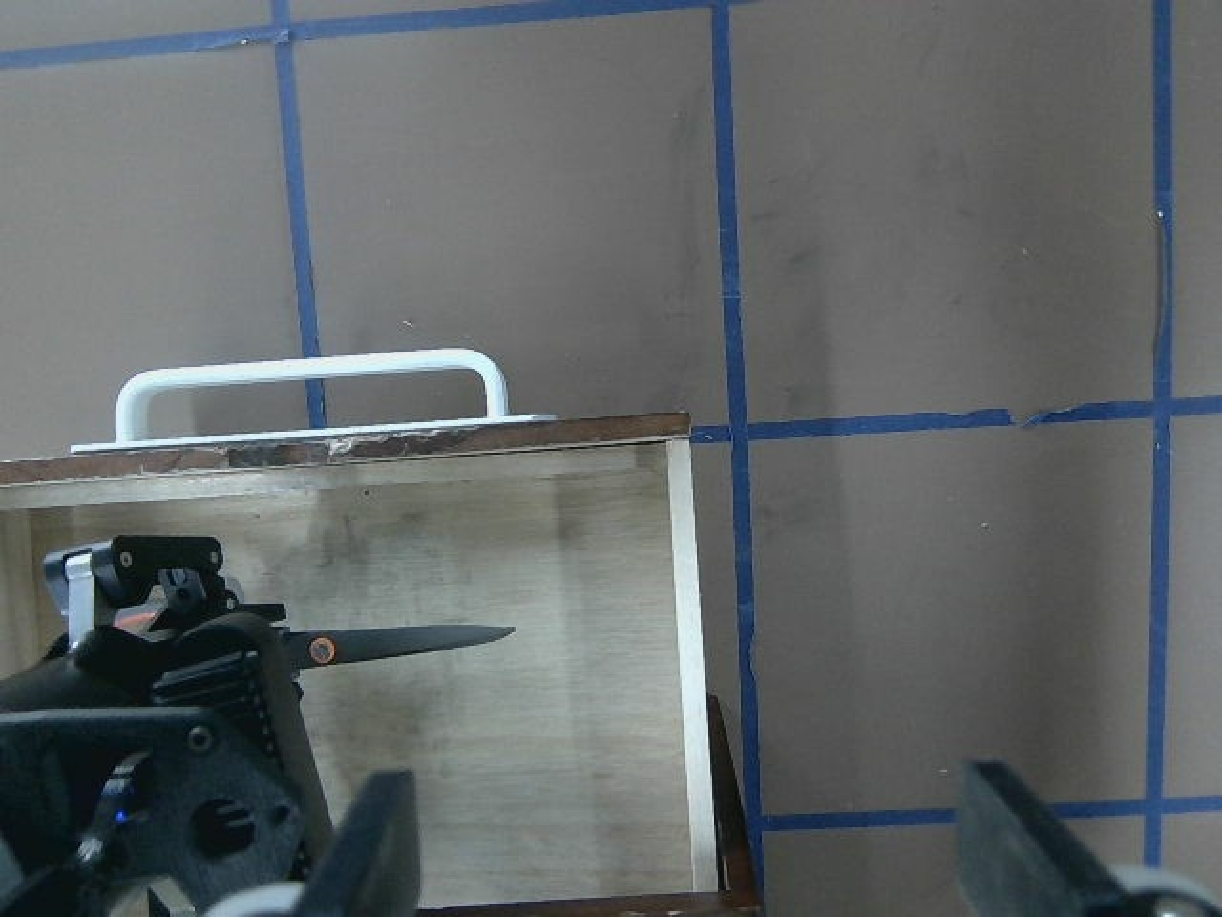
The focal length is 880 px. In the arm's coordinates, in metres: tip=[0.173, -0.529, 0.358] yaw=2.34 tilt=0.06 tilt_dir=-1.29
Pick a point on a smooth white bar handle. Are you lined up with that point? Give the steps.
Smooth white bar handle: pixel (134, 400)
Going straight down, the gripper lands at: (671, 567)
Offset right in the image ≈ -0.230 m
Offset up in the image ≈ 0.073 m
Image right, in the arm's axes = (cos(yaw), sin(yaw)) = (cos(2.34), sin(2.34)) = (-0.696, 0.718)
Image up, in the arm's axes = (-sin(yaw), cos(yaw)) = (-0.718, -0.696)
Move = offset right × image right + offset up × image up = -0.230 × (-0.696, 0.718) + 0.073 × (-0.718, -0.696) = (0.108, -0.216) m
Target = tip + move = (0.173, -0.529) + (0.108, -0.216) = (0.281, -0.745) m
Length of the move = √(0.108² + (-0.216)²) = 0.241 m
Lined up (within 0.02 m)? 0.241 ≥ 0.02, so no
